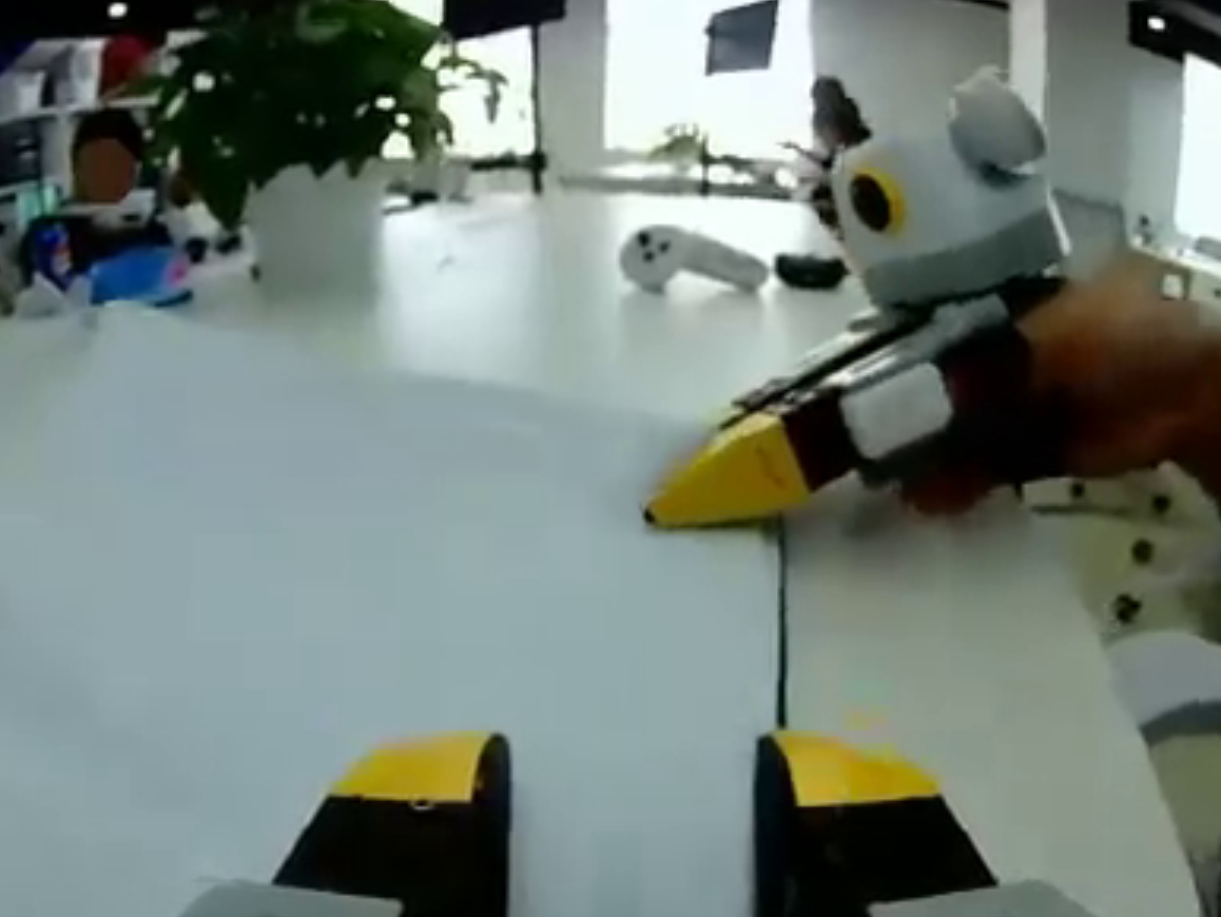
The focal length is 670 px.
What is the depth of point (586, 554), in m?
0.203
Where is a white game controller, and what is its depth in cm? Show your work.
Pixel: (659, 254)
Endpoints: (621, 257), (754, 257)
Size in pixels = 754 - 621 = 133 px
Physical size ≈ 12.0 cm
Depth = focal length × physical size / size in pixels = 670 × 12.0 / 133 = 60.5 cm
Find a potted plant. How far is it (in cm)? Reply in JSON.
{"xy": [286, 99], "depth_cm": 47.8}
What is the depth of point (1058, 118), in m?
3.551
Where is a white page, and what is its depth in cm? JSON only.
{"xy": [264, 564], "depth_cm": 19.5}
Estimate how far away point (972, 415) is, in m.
0.194
